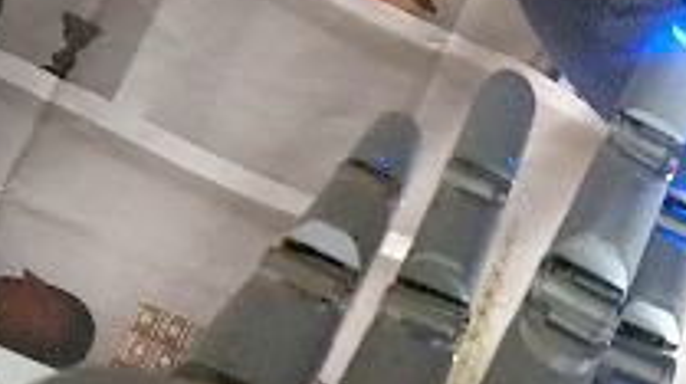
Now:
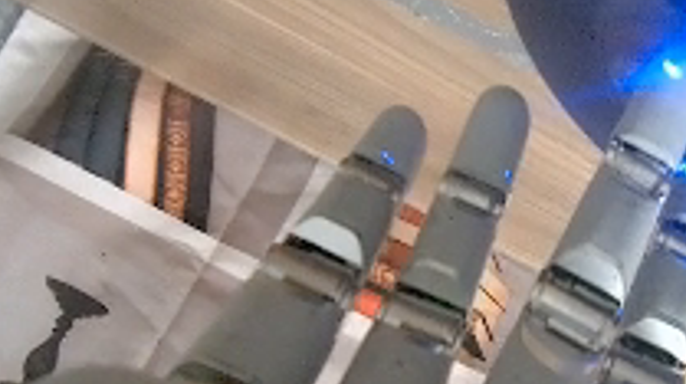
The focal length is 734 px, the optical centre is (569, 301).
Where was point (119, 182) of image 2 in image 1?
out of view
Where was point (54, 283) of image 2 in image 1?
out of view
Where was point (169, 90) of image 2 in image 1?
out of view
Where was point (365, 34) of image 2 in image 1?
out of view
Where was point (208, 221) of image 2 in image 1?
out of view
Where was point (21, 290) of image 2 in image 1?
out of view
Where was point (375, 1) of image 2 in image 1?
out of view
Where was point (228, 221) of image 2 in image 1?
out of view
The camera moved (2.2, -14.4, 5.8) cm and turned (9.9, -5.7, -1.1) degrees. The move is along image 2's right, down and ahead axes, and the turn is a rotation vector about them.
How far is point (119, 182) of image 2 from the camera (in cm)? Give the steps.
Same point in image 1: out of view, so can't triangulate
Estimated depth ≈ 53.2 cm
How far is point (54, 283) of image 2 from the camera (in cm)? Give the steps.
Same point in image 1: out of view, so can't triangulate
Estimated depth ≈ 51.7 cm
